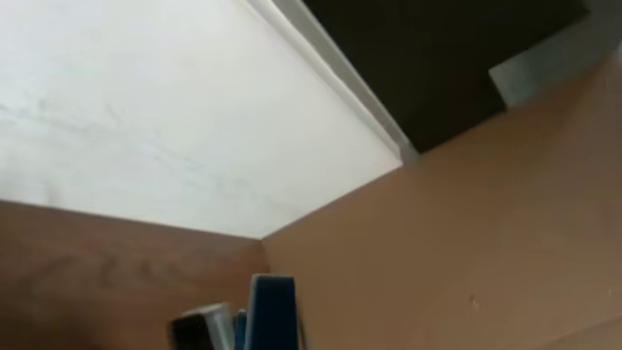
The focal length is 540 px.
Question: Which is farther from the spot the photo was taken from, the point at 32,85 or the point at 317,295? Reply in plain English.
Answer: That would be the point at 317,295.

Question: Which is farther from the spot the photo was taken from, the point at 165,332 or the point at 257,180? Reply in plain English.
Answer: That would be the point at 257,180.

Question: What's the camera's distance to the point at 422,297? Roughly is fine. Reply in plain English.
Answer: It's about 103 cm away.

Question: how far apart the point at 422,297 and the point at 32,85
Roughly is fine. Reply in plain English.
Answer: 80 cm

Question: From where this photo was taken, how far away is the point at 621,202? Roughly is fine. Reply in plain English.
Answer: Roughly 93 cm.

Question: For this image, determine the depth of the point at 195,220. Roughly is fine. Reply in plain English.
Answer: About 91 cm from the camera.

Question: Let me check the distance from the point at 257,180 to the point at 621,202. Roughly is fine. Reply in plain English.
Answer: Roughly 60 cm in a straight line.

